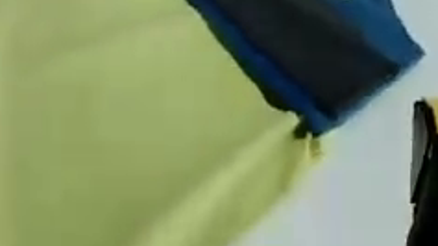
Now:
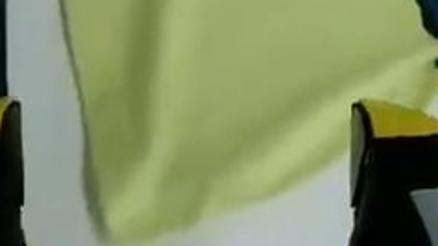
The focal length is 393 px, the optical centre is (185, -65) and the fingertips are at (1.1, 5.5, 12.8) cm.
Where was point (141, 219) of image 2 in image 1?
out of view
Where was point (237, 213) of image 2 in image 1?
out of view
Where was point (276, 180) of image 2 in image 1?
out of view
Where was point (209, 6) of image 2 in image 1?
[17, 152]
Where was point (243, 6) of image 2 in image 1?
[50, 144]
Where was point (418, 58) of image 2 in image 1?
[269, 137]
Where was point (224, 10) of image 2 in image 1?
[32, 152]
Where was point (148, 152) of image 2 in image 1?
out of view
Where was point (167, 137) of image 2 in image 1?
out of view
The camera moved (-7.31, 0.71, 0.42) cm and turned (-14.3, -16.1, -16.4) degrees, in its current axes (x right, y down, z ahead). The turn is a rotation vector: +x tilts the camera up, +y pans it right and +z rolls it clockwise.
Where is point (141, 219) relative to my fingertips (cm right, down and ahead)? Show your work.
Same point in image 1: out of view, so can't triangulate
Estimated depth ≈ 14.6 cm
Right of the camera ≈ -2.1 cm
Down from the camera ≈ 13.1 cm
Offset = (right, down, depth) − fingertips = (-2.1, 13.1, 14.6) − (1.1, 5.5, 12.8) = (-3.2, 7.6, 1.8) cm
Would closing now pinch that exact spot? no
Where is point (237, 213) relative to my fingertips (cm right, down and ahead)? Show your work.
Same point in image 1: out of view, so can't triangulate
Estimated depth ≈ 15.8 cm
Right of the camera ≈ 2.6 cm
Down from the camera ≈ 13.8 cm
Offset = (right, down, depth) − fingertips = (2.6, 13.8, 15.8) − (1.1, 5.5, 12.8) = (1.5, 8.3, 3.0) cm
Would closing now pinch that exact spot? no
